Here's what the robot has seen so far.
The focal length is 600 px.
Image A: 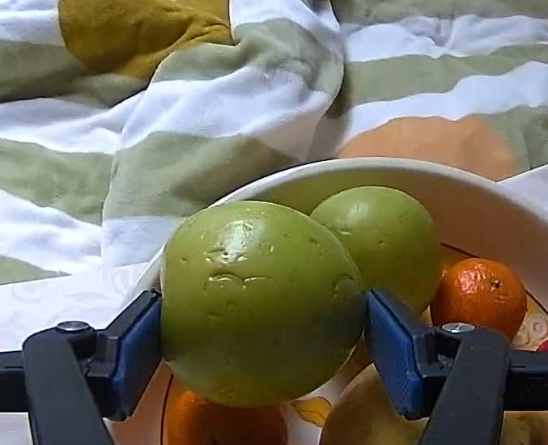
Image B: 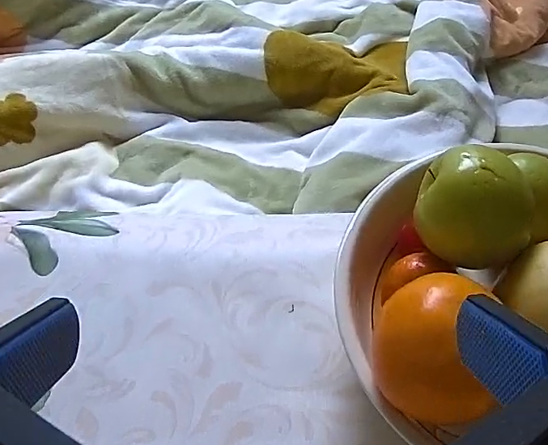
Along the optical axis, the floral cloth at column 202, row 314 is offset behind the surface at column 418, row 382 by 8.2 cm.
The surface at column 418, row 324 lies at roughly 20.2 cm from the camera.
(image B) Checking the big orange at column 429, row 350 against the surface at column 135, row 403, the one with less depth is the big orange at column 429, row 350.
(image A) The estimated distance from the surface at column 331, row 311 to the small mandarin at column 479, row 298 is 8.4 cm.
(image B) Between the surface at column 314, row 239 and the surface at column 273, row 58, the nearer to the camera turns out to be the surface at column 314, row 239.
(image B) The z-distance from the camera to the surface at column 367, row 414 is 24.8 cm.
